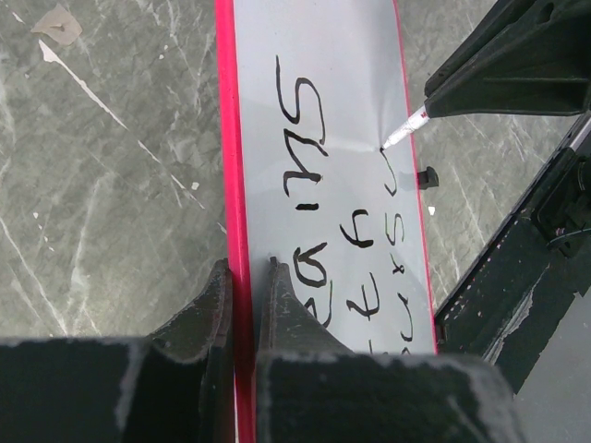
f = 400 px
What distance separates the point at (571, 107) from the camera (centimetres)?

~21.9 cm.

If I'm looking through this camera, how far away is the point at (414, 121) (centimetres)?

~26.7 cm.

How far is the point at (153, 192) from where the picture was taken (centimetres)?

~33.2 cm.

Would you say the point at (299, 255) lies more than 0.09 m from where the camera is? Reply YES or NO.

YES.

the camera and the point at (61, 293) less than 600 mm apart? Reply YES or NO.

YES.

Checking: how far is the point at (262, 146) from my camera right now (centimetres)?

~14.9 cm.

